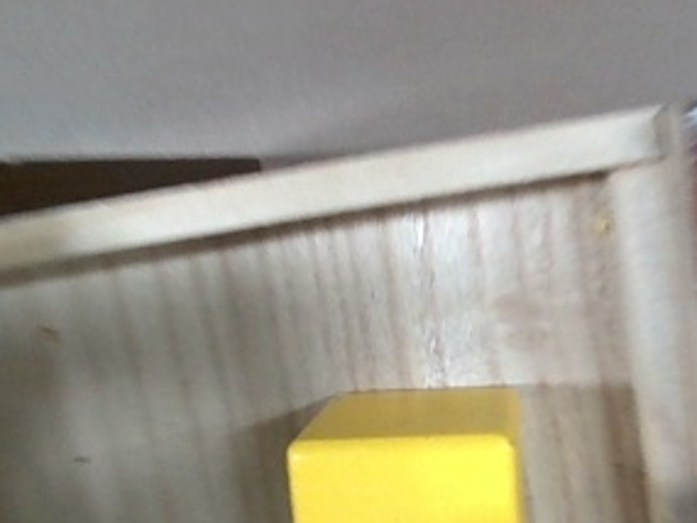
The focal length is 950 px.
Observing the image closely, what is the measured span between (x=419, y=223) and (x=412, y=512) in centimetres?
6.3

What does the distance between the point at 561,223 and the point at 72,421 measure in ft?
0.378

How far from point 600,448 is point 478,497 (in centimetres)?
4.0

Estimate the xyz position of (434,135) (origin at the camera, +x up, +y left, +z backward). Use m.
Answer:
(0.046, -0.032, -0.353)

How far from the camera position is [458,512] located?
177mm

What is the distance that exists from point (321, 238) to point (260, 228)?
13 millimetres

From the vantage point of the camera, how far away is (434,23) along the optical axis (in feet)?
1.143

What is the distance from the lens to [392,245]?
0.684ft

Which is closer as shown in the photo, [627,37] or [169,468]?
[169,468]

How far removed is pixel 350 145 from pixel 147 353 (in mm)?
165

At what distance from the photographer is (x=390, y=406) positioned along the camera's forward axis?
0.201 meters

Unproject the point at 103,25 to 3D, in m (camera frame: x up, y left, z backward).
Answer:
(0.087, 0.089, -0.379)

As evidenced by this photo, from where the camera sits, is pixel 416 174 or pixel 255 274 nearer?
pixel 416 174

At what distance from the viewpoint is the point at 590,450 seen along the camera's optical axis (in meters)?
0.201

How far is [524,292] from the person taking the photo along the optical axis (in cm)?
20.3

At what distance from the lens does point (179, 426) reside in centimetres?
21.7

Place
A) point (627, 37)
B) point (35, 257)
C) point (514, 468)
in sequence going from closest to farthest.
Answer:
point (514, 468) → point (35, 257) → point (627, 37)

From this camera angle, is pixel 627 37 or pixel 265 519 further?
pixel 627 37

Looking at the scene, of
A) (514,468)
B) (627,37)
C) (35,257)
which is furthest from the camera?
(627,37)

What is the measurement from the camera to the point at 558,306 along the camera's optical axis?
0.659 ft

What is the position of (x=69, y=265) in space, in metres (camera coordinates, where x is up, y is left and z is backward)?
(-0.001, 0.058, -0.210)

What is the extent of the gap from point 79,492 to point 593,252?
0.410 feet

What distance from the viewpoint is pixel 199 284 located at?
21.4cm
